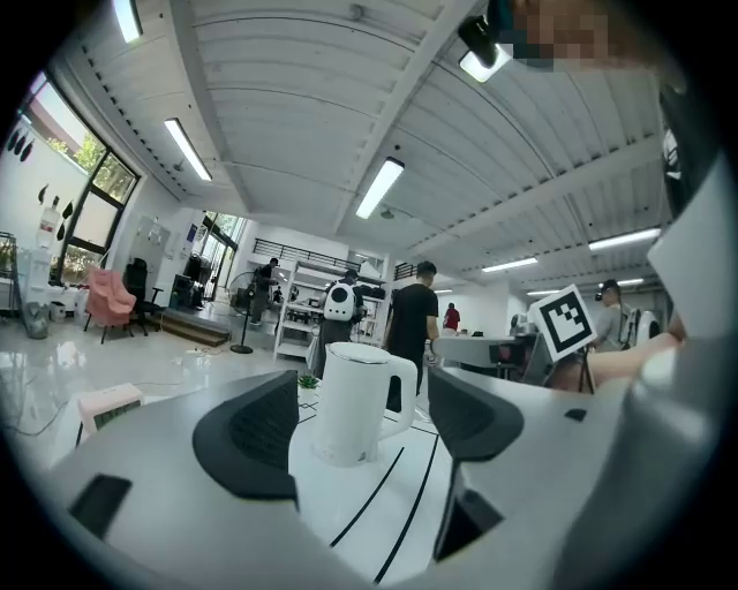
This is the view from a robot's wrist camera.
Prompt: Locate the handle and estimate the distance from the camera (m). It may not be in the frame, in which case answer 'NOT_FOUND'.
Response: (406,385), 0.31m

